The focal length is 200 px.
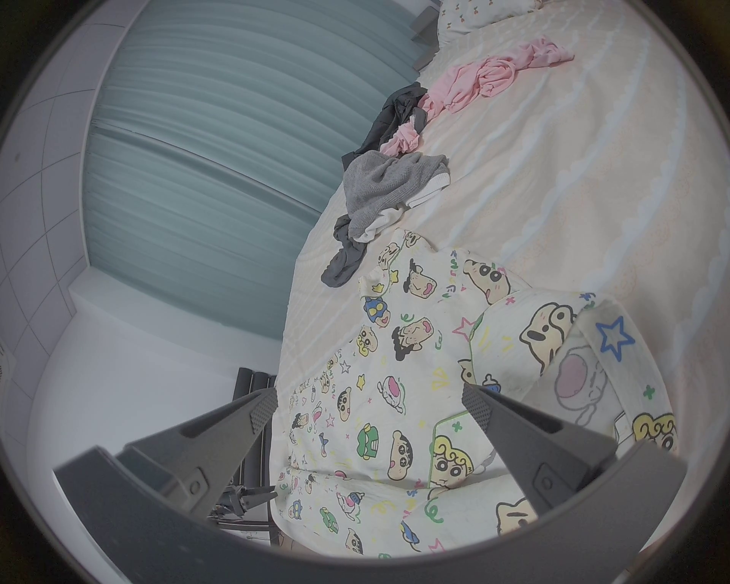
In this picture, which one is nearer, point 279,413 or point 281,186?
point 279,413

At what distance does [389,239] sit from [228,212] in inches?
61.84

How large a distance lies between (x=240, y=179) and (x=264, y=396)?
165.6 centimetres

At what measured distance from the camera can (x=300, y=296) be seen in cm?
82.8

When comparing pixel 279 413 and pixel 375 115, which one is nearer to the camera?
pixel 279 413

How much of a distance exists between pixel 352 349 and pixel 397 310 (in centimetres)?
10.9

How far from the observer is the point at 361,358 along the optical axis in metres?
0.30

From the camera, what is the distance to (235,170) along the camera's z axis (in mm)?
1120

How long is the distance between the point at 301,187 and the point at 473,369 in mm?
1540

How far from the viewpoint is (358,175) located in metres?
0.36

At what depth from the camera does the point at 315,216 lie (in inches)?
58.40

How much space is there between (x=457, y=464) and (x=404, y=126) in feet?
1.94

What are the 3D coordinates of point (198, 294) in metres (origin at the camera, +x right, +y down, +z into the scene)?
(-1.731, 0.024, 1.667)

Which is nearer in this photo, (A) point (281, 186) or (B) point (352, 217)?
(B) point (352, 217)

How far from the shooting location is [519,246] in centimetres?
15.0

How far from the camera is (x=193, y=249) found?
4.593 ft

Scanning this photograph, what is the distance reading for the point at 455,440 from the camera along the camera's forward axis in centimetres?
12.8

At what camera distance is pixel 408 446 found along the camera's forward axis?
167 mm

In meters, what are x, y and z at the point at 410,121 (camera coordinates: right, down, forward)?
(0.115, -0.432, 0.396)

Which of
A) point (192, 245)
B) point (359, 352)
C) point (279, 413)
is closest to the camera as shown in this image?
point (359, 352)

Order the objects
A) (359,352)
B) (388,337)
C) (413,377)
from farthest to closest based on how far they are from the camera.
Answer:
(359,352) > (388,337) > (413,377)

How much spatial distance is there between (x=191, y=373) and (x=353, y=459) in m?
2.27

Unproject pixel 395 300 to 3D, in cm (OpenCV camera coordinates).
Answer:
(4.5, 1.2, 27.7)
